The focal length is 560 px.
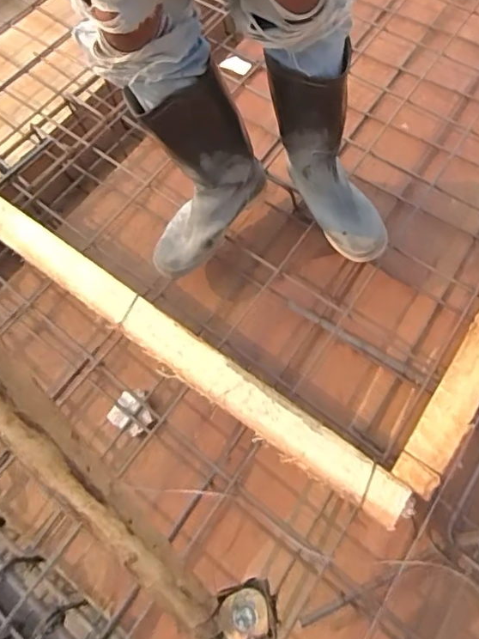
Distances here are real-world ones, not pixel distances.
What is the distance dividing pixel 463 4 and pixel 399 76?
0.959 ft

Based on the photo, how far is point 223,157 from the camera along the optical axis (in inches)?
33.74

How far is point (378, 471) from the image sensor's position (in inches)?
32.62

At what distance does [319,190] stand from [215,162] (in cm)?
19.6

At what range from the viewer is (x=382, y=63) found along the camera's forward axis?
1.196 meters

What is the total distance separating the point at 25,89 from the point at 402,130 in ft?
2.943

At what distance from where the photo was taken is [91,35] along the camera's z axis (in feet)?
2.082

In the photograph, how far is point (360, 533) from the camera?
924 mm

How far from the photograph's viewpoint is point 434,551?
0.877 metres

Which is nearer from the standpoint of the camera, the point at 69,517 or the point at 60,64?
the point at 69,517

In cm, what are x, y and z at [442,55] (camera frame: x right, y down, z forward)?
(46.8, -60.4, 116.0)

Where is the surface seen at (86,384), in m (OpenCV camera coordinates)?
(-0.259, 0.093, 1.020)

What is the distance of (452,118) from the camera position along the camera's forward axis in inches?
43.80

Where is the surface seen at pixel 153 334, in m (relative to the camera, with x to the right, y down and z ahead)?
(-0.133, 0.011, 0.912)

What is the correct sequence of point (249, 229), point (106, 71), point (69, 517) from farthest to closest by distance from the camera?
point (249, 229) > point (69, 517) > point (106, 71)

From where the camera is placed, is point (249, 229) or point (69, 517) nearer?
point (69, 517)

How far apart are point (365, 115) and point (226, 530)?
0.829 metres

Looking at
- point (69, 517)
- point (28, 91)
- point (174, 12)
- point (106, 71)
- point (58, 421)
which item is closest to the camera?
point (58, 421)

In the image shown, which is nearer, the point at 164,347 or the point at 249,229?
the point at 164,347

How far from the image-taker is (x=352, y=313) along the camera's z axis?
0.976 m

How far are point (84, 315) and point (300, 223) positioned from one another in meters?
0.449

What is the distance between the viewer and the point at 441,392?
33.94 inches

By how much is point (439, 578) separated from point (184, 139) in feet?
2.327
